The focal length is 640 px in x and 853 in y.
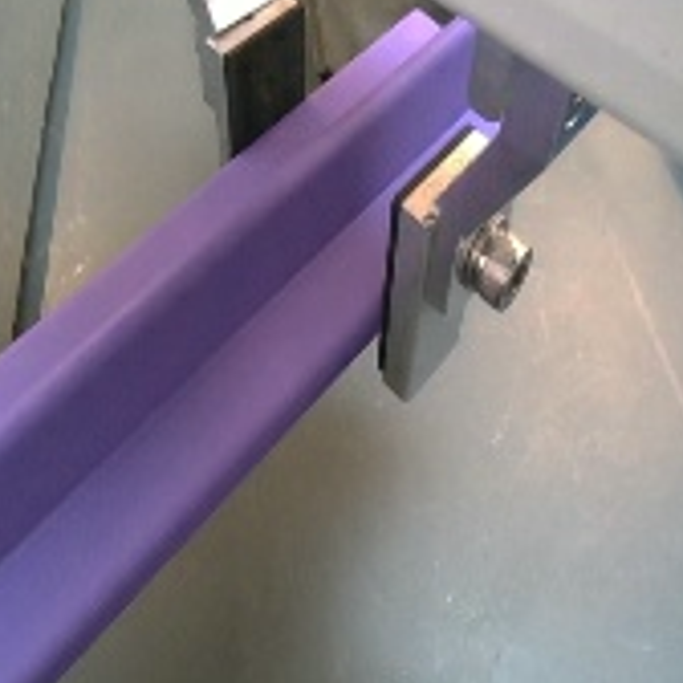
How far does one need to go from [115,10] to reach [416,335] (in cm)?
28.2

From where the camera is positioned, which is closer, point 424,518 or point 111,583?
point 111,583

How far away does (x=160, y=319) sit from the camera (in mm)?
123

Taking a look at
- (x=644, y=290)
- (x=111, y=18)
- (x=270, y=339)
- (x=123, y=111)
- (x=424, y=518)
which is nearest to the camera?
(x=270, y=339)

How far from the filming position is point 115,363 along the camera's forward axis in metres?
0.118

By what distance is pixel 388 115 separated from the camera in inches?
6.05

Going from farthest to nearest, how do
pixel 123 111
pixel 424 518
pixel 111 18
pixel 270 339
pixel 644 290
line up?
pixel 111 18
pixel 123 111
pixel 644 290
pixel 424 518
pixel 270 339

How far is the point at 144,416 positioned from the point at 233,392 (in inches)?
0.73

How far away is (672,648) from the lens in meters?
0.198

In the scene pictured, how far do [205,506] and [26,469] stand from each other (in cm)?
3.3

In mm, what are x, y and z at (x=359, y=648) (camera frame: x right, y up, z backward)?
(6, -70, -188)

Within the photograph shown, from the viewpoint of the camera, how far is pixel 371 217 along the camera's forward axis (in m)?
0.158

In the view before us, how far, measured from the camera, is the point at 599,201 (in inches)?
11.87

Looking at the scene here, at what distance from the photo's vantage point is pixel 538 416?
0.237 m

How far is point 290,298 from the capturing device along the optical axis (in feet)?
0.475

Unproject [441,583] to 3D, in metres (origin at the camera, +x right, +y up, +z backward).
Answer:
(0.032, -0.058, -0.201)

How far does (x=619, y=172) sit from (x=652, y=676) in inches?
7.34

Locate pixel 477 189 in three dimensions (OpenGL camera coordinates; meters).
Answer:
(0.025, 0.021, -0.121)

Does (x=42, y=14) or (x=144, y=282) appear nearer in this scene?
(x=144, y=282)

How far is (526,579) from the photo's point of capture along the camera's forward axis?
0.205 metres

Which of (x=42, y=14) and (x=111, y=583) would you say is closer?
(x=111, y=583)

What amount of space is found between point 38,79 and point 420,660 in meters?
0.247

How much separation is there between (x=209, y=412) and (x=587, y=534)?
0.145m
